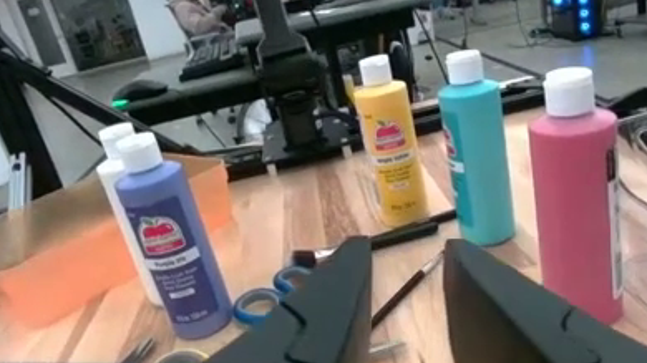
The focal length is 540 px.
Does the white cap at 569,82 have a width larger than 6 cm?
no
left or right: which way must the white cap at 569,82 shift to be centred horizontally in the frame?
left
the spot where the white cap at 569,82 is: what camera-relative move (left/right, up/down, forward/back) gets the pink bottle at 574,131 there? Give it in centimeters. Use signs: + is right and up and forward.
-0.2, 2.8, 0.3
